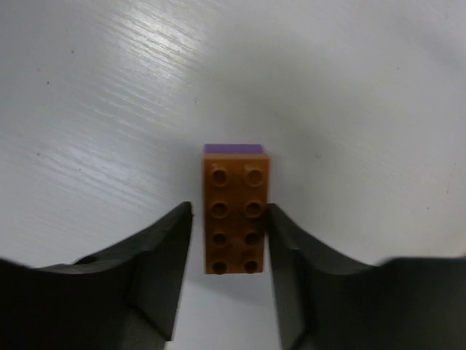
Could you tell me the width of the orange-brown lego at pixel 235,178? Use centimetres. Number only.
3
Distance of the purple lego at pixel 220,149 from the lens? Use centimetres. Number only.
15
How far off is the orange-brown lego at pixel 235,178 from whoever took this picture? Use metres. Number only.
0.13
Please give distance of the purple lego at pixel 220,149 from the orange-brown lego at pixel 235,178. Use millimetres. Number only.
25
